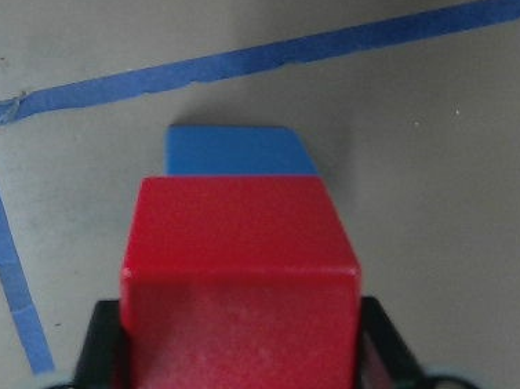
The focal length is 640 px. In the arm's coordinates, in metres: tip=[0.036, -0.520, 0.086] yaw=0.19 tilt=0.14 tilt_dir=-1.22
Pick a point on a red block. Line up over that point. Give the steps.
Red block: at (242, 273)
Spot straight below the gripper: (234, 333)
Error right in the picture ≈ 0.000 m
Error up in the picture ≈ 0.025 m
Picture right, in the arm's axes = (cos(yaw), sin(yaw)) = (cos(0.19), sin(0.19)) = (0.982, 0.189)
Picture up, in the arm's axes = (-sin(yaw), cos(yaw)) = (-0.189, 0.982)
Move = error right · picture right + error up · picture up = 0.000 · (0.982, 0.189) + 0.025 · (-0.189, 0.982) = (-0.005, 0.025) m
Target = tip + move = (0.036, -0.520) + (-0.005, 0.025) = (0.031, -0.495) m
Distance to move = √((-0.005)² + 0.025²) = 0.025 m
Lined up before the move (within 0.02 m)? 0.025 ≥ 0.02, so no
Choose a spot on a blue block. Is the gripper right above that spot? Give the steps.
Blue block: at (199, 149)
Spot straight below the gripper: (234, 333)
Error right in the picture ≈ -0.006 m
Error up in the picture ≈ 0.026 m
Picture right, in the arm's axes = (cos(yaw), sin(yaw)) = (cos(0.19), sin(0.19)) = (0.982, 0.189)
Picture up, in the arm's axes = (-sin(yaw), cos(yaw)) = (-0.189, 0.982)
Move = error right · picture right + error up · picture up = -0.006 · (0.982, 0.189) + 0.026 · (-0.189, 0.982) = (-0.011, 0.024) m
Target = tip + move = (0.036, -0.520) + (-0.011, 0.024) = (0.025, -0.496) m
Distance to move = √((-0.011)² + 0.024²) = 0.026 m
Lined up (within 0.02 m)? 0.026 ≥ 0.02, so no
